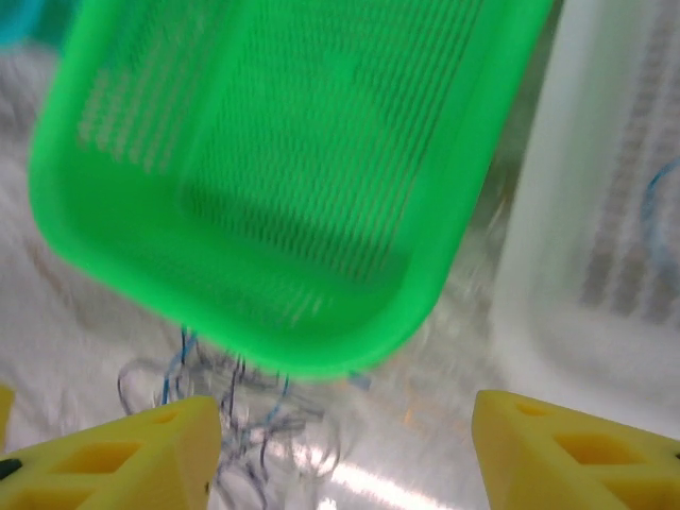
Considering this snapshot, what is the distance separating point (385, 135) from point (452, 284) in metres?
0.108

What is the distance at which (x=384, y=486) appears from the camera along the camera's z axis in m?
0.262

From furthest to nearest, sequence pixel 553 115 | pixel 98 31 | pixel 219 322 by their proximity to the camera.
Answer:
pixel 98 31 > pixel 219 322 > pixel 553 115

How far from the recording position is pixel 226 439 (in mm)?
301

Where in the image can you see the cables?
(242, 408)

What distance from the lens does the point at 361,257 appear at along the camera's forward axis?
0.279 meters

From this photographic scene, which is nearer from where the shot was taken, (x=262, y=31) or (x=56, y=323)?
(x=262, y=31)

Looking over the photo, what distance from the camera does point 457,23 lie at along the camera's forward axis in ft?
0.887

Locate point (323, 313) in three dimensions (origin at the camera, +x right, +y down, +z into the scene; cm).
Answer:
(-1.0, 3.2, 23.0)

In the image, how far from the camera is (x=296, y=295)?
0.249 m

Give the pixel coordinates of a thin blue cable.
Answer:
(648, 203)

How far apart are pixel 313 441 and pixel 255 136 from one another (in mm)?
224

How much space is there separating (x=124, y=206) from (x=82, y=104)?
70mm

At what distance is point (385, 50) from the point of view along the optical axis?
28.5 cm

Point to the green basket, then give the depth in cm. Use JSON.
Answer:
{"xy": [299, 159], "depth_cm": 29.9}

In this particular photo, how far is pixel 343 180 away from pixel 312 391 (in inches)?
5.78

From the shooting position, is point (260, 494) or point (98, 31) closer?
point (98, 31)

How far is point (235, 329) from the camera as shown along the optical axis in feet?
0.654

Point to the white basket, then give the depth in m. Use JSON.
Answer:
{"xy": [611, 267], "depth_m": 0.233}

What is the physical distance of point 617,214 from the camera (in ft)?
0.766

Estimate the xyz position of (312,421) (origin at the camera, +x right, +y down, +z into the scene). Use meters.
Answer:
(-0.019, 0.113, 0.282)
